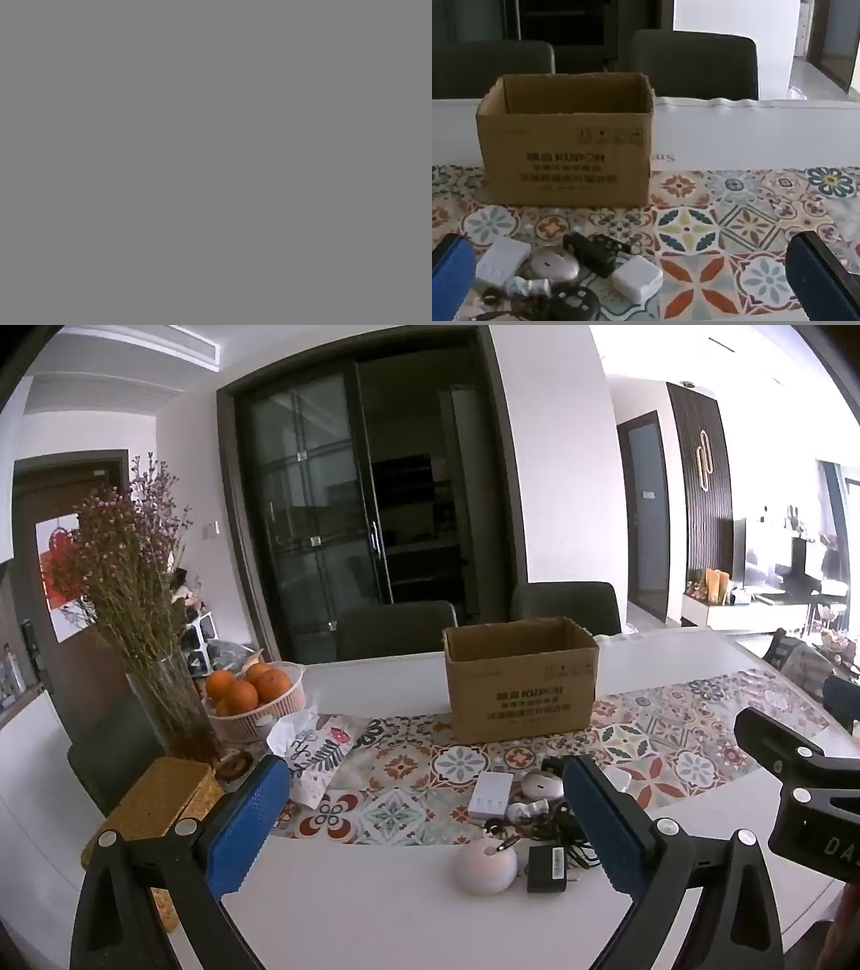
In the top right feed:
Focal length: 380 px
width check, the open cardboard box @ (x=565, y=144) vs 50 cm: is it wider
no
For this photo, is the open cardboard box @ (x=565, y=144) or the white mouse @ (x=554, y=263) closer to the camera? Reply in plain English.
Comparing the open cardboard box @ (x=565, y=144) and the white mouse @ (x=554, y=263), the smaller distance from the camera belongs to the white mouse.
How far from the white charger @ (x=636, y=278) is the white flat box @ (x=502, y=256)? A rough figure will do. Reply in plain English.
The 3D distance between the white flat box @ (x=502, y=256) and the white charger @ (x=636, y=278) comes to 17 cm.
